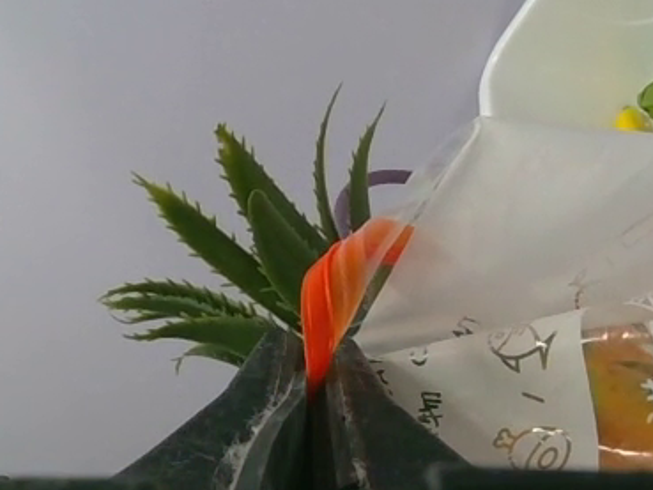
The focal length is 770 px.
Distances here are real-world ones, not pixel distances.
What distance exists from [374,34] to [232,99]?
144 millimetres

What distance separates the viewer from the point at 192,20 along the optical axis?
27.06 inches

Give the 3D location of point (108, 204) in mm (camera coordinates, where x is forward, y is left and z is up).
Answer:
(746, 213, 40)

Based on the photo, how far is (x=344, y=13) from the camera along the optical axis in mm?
692

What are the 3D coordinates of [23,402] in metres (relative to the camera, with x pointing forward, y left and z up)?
(0.828, 0.331, -0.172)

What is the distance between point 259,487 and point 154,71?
669 mm

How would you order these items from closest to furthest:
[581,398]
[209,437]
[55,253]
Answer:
[209,437] < [581,398] < [55,253]

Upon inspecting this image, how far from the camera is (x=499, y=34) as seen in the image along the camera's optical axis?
707 mm

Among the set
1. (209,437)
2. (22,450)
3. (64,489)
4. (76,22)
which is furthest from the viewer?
(22,450)

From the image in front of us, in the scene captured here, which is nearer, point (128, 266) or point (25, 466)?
point (128, 266)

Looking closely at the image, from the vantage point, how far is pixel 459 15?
69.8 cm

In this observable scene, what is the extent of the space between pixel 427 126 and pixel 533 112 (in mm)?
103

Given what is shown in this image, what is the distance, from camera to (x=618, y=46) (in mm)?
667

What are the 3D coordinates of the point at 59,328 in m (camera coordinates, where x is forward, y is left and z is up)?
(0.796, 0.280, -0.087)

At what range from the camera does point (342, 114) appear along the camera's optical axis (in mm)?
727

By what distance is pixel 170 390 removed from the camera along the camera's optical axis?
82.9cm

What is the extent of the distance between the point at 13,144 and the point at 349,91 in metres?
0.322

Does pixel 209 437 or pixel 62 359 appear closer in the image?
pixel 209 437

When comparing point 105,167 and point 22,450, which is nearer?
point 105,167

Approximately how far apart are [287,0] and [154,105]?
6.14 inches

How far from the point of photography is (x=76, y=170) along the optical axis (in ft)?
2.403

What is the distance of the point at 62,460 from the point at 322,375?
826 mm

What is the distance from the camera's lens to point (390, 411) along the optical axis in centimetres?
10.1
